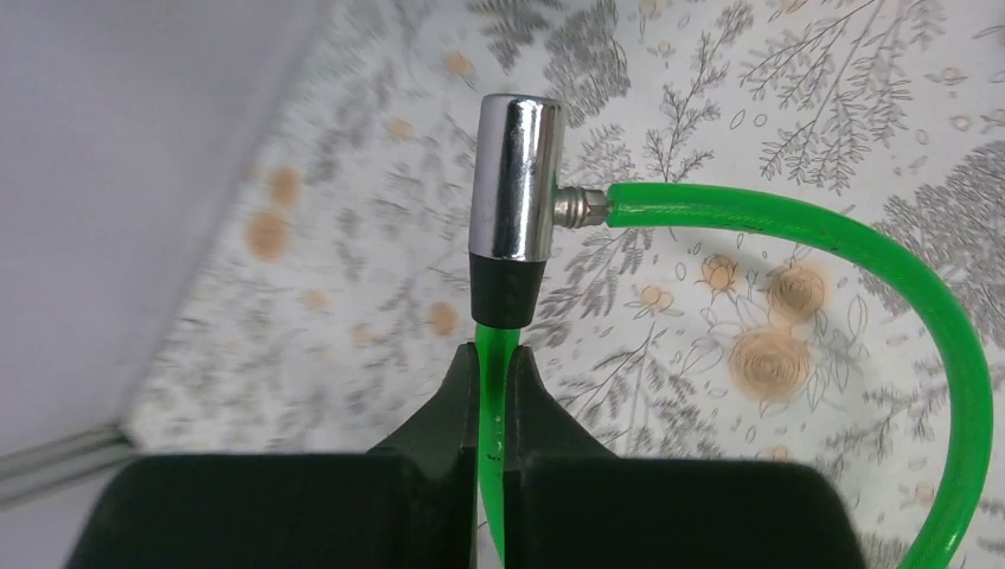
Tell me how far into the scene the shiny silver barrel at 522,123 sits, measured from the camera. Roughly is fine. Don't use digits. Five inches
